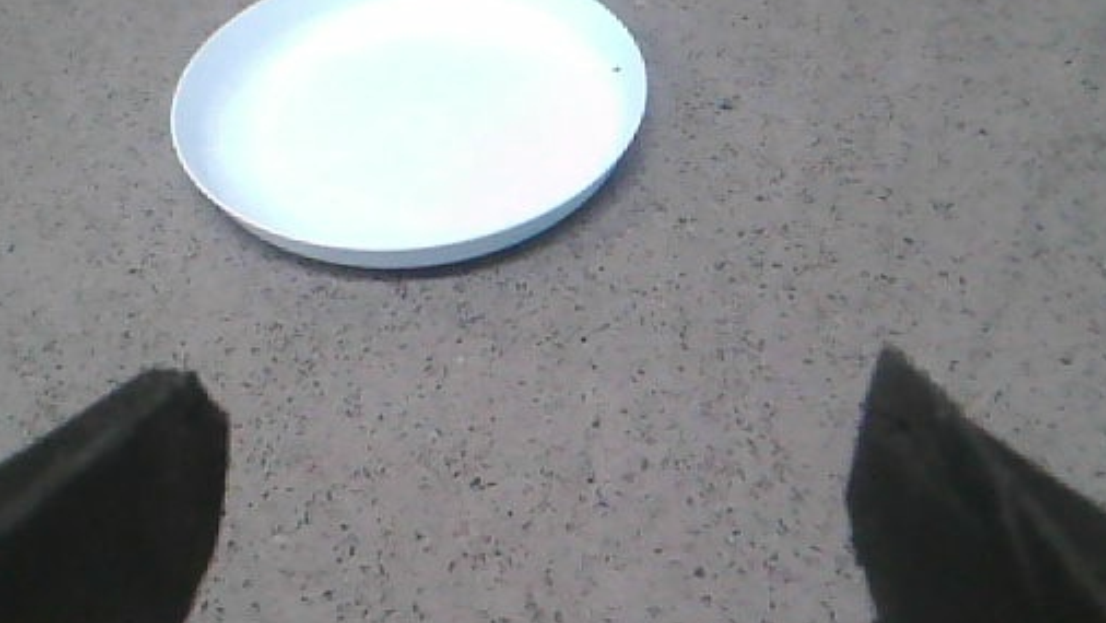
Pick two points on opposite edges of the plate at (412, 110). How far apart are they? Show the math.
Actual size ≈ 18.3 cm
Edge pixels: (171, 113), (645, 113)
Apparent size = 645 - 171 = 474 px
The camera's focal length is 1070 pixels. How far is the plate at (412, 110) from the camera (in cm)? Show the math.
Depth = focal length × actual size / apparent size = 1070 × 18.3 / 474 = 41.3 cm
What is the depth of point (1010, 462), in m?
0.088
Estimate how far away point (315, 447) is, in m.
0.327
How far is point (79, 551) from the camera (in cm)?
8.4
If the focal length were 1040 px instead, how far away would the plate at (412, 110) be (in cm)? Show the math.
Depth = focal length × actual size / apparent size = 1040 × 18.3 / 474 = 40.2 cm
